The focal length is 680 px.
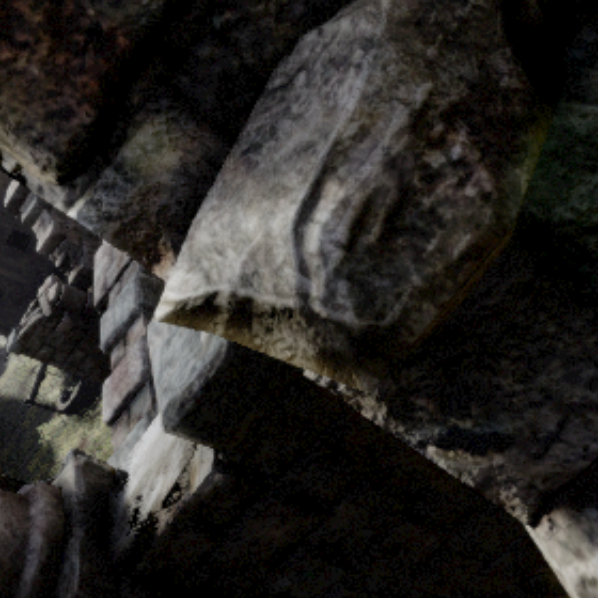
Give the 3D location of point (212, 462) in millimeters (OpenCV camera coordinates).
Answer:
(-484, 838, 3942)

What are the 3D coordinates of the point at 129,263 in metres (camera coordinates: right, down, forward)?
(-2.24, -0.51, 8.91)

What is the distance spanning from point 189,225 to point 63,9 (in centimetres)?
40

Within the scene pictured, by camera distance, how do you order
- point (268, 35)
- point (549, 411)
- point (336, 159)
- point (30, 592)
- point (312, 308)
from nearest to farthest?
1. point (336, 159)
2. point (312, 308)
3. point (268, 35)
4. point (549, 411)
5. point (30, 592)

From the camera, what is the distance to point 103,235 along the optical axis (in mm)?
1149

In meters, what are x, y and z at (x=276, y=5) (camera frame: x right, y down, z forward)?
(-0.03, -0.45, 0.98)

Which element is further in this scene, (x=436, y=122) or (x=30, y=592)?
(x=30, y=592)

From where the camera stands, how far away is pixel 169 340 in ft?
12.6

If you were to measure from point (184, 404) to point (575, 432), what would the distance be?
249 cm

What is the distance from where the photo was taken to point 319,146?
874 millimetres

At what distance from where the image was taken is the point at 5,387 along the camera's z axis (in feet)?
107

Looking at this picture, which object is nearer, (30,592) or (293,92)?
(293,92)

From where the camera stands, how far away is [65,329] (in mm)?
15054

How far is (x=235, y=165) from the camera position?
991mm

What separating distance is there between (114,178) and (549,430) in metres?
0.87

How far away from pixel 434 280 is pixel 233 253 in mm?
283

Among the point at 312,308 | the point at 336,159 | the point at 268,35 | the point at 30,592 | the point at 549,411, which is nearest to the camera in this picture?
the point at 336,159

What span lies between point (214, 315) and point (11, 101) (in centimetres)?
48

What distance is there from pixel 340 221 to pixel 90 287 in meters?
17.7

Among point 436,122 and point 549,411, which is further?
point 549,411

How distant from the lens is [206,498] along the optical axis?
4.11 meters

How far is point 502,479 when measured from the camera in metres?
1.34

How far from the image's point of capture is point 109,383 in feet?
25.2
